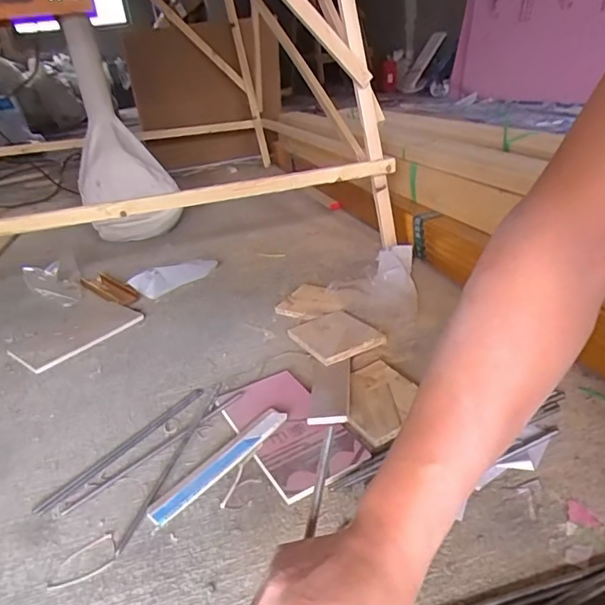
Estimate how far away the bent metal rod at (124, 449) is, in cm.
67.5
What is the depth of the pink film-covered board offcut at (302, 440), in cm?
65.6
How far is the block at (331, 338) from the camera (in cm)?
83.2
